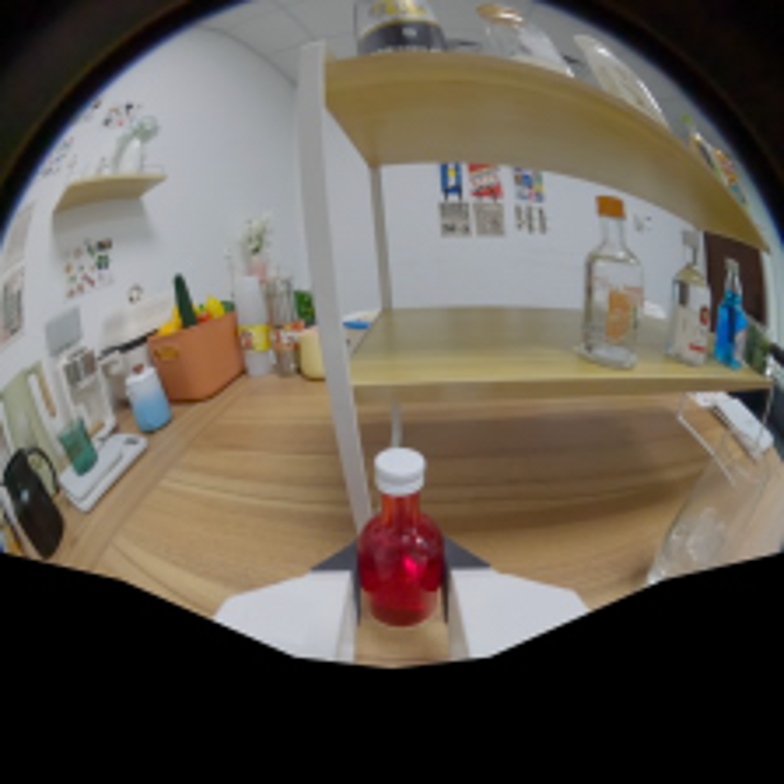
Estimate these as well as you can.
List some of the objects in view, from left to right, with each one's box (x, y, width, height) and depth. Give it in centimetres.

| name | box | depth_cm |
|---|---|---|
| blue white bottle | [126, 364, 46, 70] | 40.2 |
| orange basket | [147, 312, 98, 90] | 49.5 |
| white flower | [245, 214, 28, 42] | 109.8 |
| yellow container | [298, 329, 28, 53] | 54.6 |
| clear glass bottle | [581, 196, 63, 172] | 11.7 |

